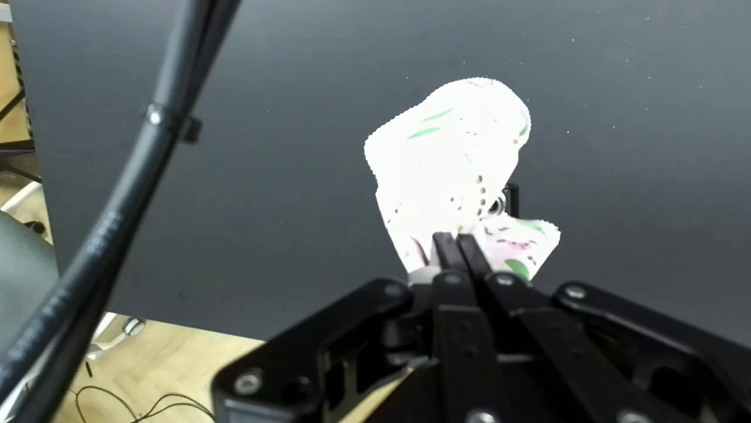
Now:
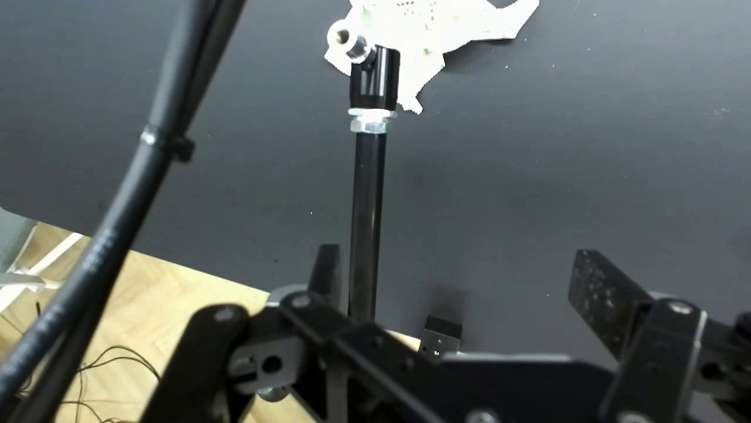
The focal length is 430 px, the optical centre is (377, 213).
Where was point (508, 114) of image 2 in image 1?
[574, 175]
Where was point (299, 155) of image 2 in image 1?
[372, 231]
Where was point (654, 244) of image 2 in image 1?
[728, 278]
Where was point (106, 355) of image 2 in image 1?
[160, 404]
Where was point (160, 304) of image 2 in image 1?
[207, 348]
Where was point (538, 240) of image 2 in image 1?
[614, 286]
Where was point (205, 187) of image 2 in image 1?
[282, 268]
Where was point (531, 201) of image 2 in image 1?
[605, 251]
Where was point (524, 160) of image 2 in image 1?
[594, 215]
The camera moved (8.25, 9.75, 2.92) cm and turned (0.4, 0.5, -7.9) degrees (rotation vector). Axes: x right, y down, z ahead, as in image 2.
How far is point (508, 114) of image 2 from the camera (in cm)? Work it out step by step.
Match in image 1: (574, 175)
Lens distortion: small
Without the rotation = (574, 175) rotated by (-0.4, -0.5, 7.9) degrees = (573, 205)
Disparity in y = 205 - 114 = 91 px
Pixels from centre = 205 - 213 = -8 px
Depth = (focal length × move down - pixels from centre × move ahead) / disparity = (430 × 9.75 - (-8) × 2.92) / 91 = (4192.5 - (-23.36)) / 91 = 4215.86 / 91 = 46.3 cm
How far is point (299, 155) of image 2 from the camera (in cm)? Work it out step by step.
Match in image 1: (372, 231)
Lens distortion: small
Without the rotation = (372, 231) rotated by (-0.4, -0.5, 7.9) degrees = (366, 233)
Disparity in y = 233 - 155 = 78 px
Pixels from centre = 233 - 213 = 20 px
Depth = (focal length × move down - pixels from centre × move ahead) / disparity = (430 × 9.75 - 20 × 2.92) / 78 = (4192.5 - 58.4) / 78 = 4134.1 / 78 = 53.0 cm
